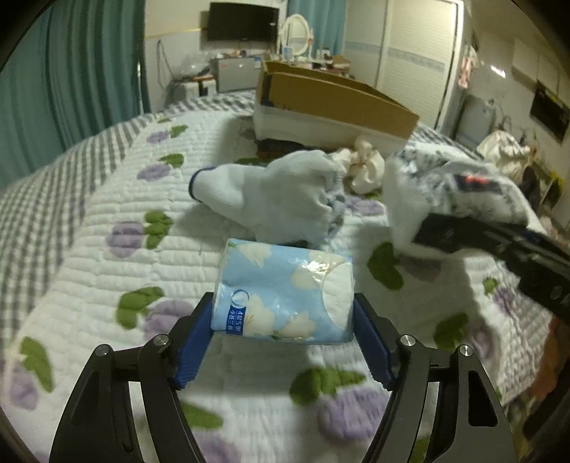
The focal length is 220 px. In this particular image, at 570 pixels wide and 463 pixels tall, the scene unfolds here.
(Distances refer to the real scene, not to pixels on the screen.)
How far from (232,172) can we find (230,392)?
173 mm

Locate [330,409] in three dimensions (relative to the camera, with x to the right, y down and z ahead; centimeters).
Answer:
(2.9, 10.5, 10.4)

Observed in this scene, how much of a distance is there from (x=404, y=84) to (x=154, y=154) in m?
2.514

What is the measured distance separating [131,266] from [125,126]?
0.352m

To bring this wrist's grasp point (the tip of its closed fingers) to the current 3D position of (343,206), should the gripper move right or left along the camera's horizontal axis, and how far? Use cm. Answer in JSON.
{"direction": "right", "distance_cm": 4.4}

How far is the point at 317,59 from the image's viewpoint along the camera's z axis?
1.780 m

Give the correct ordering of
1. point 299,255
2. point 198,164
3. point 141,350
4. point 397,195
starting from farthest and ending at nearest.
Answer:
point 198,164
point 397,195
point 299,255
point 141,350

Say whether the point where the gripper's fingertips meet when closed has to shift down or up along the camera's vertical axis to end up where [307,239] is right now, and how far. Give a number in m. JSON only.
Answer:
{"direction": "up", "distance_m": 0.035}

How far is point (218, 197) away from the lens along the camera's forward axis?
0.578 feet

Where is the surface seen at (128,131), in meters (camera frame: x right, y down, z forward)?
(-0.286, -0.201, 0.296)

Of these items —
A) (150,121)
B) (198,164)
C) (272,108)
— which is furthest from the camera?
(150,121)

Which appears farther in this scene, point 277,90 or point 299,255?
point 277,90

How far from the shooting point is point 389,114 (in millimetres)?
225

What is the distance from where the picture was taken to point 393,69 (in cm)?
161.5

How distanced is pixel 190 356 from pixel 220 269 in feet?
0.160

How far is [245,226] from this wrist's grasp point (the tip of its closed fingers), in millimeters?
80

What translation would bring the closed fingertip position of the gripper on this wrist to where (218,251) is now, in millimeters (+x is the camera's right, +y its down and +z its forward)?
(-54, -25, 49)

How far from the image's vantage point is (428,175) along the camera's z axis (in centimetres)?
12.5

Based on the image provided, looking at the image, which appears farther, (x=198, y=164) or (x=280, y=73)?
(x=198, y=164)

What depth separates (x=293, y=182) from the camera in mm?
141

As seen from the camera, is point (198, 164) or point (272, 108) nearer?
point (272, 108)

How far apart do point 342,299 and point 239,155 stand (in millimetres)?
230

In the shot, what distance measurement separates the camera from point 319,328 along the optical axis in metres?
0.096

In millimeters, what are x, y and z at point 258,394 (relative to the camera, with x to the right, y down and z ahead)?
(-15, 96, 111)

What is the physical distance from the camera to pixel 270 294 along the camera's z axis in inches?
4.03

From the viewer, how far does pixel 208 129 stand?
30.5cm

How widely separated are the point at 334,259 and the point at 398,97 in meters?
2.580
